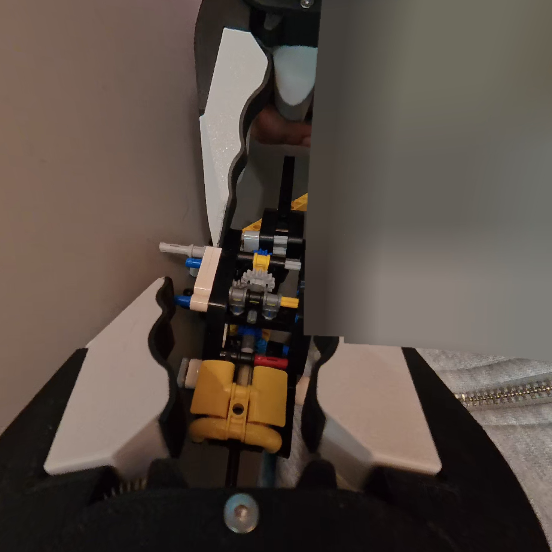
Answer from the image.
What is the distance between the point at (266, 205) and the point at (390, 433), measured point to point? Use inches.
9.1 inches.

how far between the point at (541, 509) and the point at (145, 20)
Use inches.
14.2 inches.

what is distance between the point at (252, 478) and the point at (419, 451)
Use inches.
5.4 inches.

